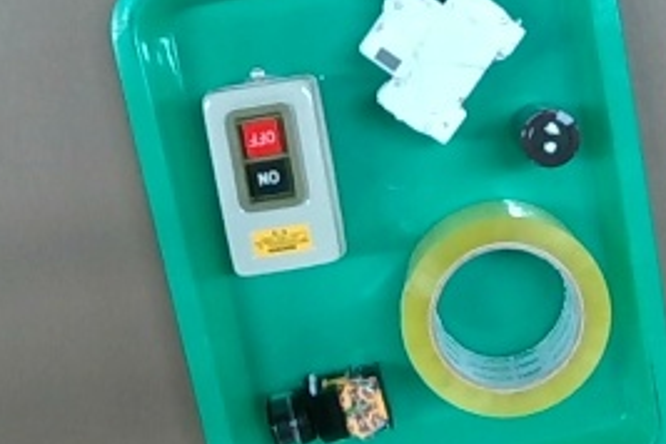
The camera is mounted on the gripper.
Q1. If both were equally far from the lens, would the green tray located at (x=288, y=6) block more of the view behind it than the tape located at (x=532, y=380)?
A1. Yes

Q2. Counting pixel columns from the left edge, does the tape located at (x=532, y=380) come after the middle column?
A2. Yes

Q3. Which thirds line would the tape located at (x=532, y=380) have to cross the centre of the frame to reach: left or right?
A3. Left

